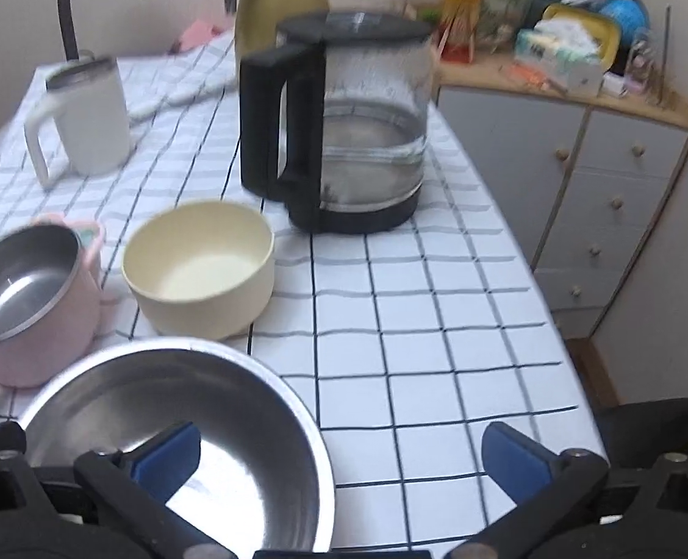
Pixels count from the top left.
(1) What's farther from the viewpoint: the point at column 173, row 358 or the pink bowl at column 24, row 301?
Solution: the pink bowl at column 24, row 301
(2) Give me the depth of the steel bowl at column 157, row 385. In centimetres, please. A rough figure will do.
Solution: 25 cm
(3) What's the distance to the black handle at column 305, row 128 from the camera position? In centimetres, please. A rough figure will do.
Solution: 33 cm
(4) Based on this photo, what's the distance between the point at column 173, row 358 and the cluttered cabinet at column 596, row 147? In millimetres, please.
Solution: 825 mm
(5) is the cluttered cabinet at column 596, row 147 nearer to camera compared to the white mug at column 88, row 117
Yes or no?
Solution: no
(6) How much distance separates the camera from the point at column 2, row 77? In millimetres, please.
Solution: 805 mm
